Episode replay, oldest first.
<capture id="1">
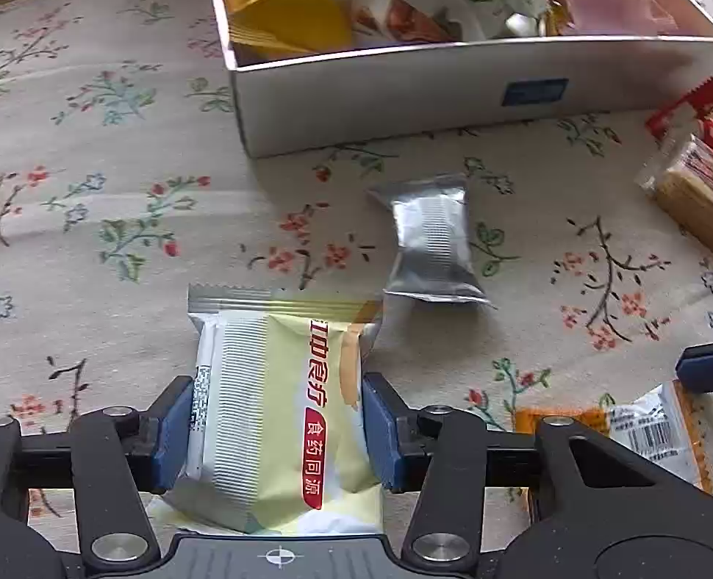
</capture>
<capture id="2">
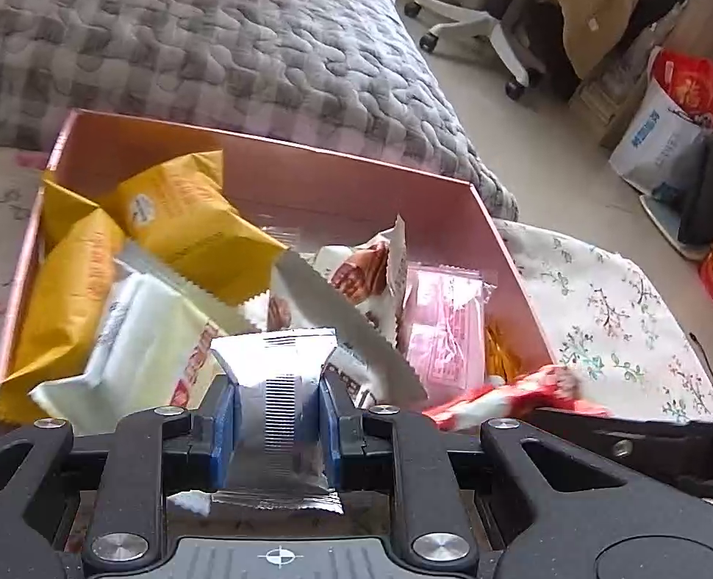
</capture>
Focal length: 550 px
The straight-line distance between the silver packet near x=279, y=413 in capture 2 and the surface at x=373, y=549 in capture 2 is 2.8 inches.
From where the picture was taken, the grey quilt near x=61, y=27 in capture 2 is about 10.3 inches away.
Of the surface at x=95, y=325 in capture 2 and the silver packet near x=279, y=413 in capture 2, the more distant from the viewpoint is the surface at x=95, y=325 in capture 2.
